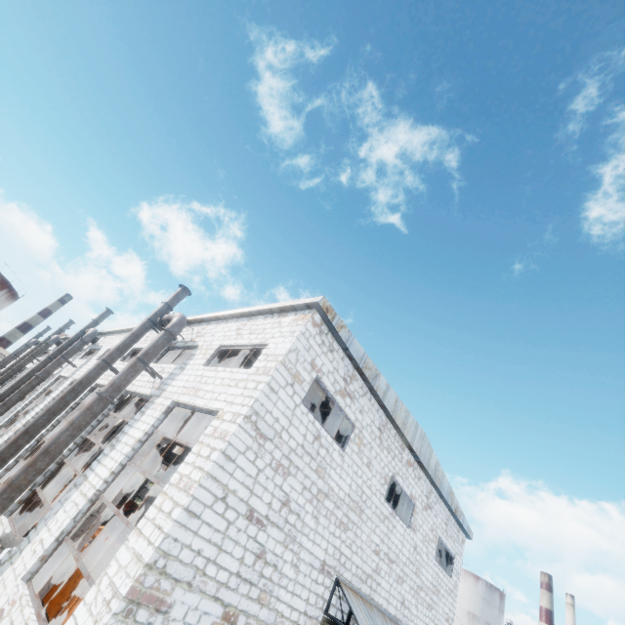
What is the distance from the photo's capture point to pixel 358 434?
11539 mm

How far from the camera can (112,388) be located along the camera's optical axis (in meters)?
11.2

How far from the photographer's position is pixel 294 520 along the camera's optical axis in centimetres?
886

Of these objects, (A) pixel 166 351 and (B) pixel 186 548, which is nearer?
(B) pixel 186 548

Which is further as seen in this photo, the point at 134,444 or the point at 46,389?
the point at 46,389

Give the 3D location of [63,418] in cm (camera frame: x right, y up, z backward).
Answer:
(-1219, -520, -1533)

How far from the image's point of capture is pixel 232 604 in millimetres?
7246

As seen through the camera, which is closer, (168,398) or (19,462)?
(168,398)

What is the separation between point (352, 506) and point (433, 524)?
7678 mm

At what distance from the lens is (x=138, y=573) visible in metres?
5.89

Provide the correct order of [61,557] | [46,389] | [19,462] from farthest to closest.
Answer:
1. [46,389]
2. [19,462]
3. [61,557]

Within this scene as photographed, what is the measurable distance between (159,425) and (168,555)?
4477 millimetres

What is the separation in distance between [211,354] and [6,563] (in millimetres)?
7534

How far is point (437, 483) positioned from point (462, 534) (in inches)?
231

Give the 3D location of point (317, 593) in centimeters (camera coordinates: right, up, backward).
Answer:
(16, -835, -930)

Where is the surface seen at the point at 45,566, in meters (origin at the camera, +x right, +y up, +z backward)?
(-6.66, -6.34, -7.79)

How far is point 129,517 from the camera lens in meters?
27.0

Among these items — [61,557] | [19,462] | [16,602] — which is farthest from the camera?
[19,462]

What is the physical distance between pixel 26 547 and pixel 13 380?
35711 mm

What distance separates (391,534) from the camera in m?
12.6

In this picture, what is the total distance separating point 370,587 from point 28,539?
10903 millimetres

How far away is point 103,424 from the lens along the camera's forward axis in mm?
13383

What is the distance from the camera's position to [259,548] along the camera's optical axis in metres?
7.91
